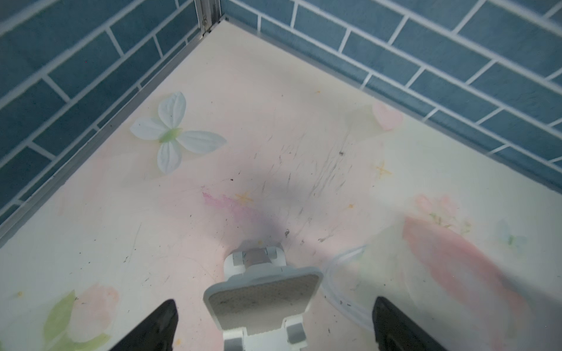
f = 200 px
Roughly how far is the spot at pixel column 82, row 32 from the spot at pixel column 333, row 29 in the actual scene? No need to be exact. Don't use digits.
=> Thirty-three centimetres
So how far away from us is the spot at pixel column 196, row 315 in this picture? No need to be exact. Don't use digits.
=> Nineteen centimetres
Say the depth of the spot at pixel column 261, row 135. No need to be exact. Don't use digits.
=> Twenty-eight centimetres
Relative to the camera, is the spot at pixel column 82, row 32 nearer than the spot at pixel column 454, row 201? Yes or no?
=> Yes
